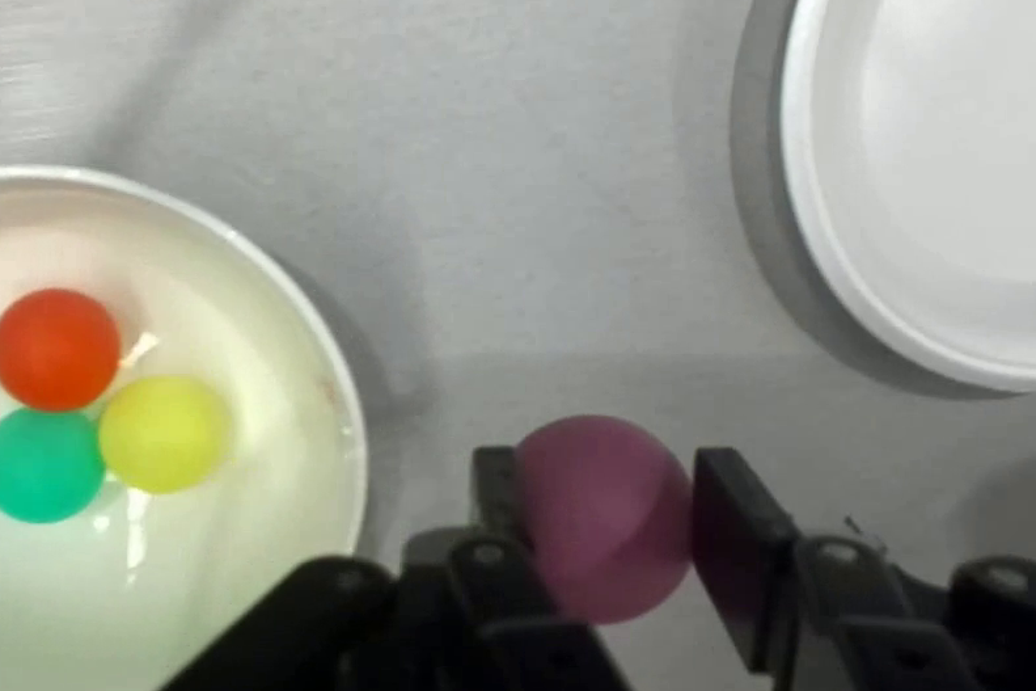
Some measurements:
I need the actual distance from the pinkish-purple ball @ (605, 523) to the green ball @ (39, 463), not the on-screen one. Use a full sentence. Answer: Measured point to point, the pinkish-purple ball @ (605, 523) and the green ball @ (39, 463) are 0.208 m apart.
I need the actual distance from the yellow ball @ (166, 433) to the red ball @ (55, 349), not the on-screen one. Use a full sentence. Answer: Measured point to point, the yellow ball @ (166, 433) and the red ball @ (55, 349) are 0.044 m apart.
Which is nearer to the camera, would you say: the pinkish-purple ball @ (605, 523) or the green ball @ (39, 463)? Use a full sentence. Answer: Measured from the camera, the closer of the pinkish-purple ball @ (605, 523) and the green ball @ (39, 463) is the pinkish-purple ball.
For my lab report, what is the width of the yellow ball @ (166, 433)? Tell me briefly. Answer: The true width of the yellow ball @ (166, 433) is 0.043 m.
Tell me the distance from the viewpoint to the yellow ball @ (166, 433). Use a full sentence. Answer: The distance between the lens and the yellow ball @ (166, 433) is 0.317 m.
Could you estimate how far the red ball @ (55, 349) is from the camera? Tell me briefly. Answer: The depth of the red ball @ (55, 349) is 0.307 m.
